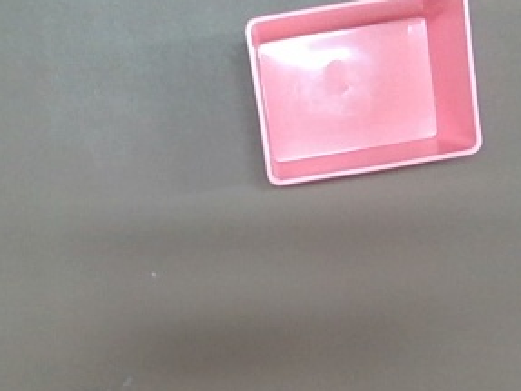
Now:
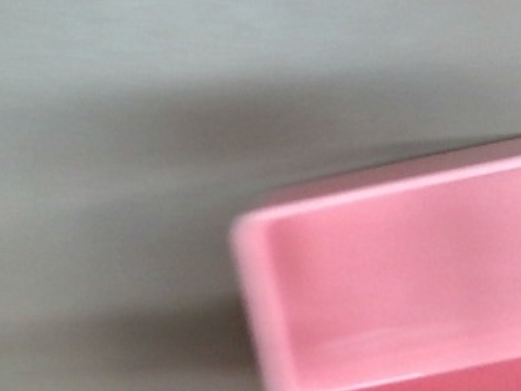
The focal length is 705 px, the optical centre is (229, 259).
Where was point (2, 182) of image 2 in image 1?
[119, 28]
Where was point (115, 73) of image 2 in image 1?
out of view
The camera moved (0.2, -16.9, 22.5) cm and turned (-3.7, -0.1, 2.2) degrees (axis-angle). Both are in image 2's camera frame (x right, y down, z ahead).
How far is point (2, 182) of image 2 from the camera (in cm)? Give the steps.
Same point in image 1: (119, 28)
Lens distortion: small
Without the rotation = (119, 28) rotated by (3.7, 0.1, -2.2) degrees = (108, -19)
Shift in y = -19 − 182 = -201 px
Pixels from centre = -19 − 259 = -278 px
Depth = (focal length × move down − pixels from centre × move ahead) ÷ shift = (705 × (-16.9) − (-278) × 22.5) ÷ (-201) = (-11914.5 − (-6255)) ÷ (-201) = -5659.5 ÷ (-201) = 28.2 cm
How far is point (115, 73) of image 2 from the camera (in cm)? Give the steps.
Same point in image 1: out of view, so can't triangulate
Depth ≈ 26.9 cm
